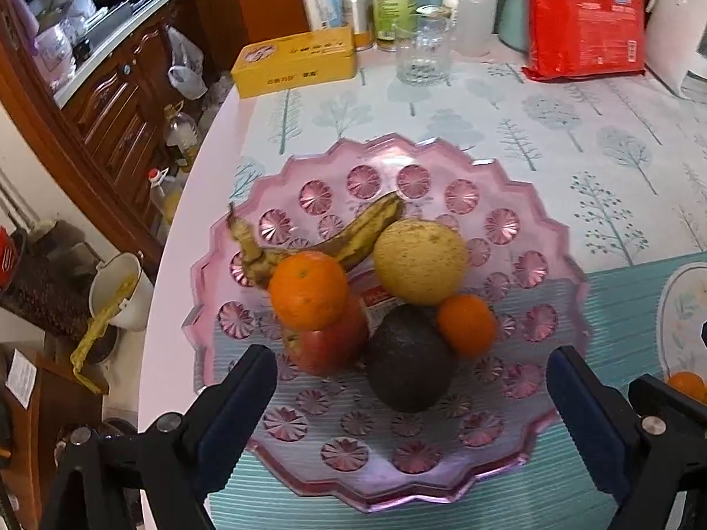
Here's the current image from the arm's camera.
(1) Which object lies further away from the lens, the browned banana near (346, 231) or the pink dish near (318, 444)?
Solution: The browned banana
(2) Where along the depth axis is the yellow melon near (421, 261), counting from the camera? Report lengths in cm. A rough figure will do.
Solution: 23 cm
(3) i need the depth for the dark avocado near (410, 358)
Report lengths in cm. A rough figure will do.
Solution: 21 cm
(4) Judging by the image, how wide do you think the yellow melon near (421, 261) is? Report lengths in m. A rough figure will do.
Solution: 0.07 m
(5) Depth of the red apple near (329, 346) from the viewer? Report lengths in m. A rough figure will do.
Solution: 0.21 m
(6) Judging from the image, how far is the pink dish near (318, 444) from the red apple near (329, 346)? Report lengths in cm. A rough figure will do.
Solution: 6 cm
